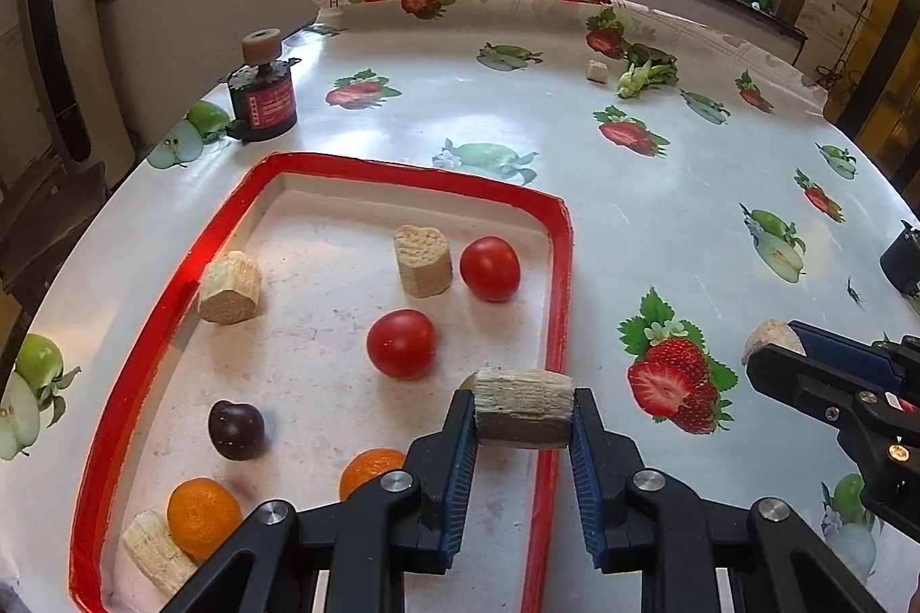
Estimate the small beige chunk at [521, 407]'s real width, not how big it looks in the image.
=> 2.7 cm
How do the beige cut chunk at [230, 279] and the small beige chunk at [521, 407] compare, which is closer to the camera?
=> The small beige chunk
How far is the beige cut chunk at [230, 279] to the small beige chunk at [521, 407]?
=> 15.9 cm
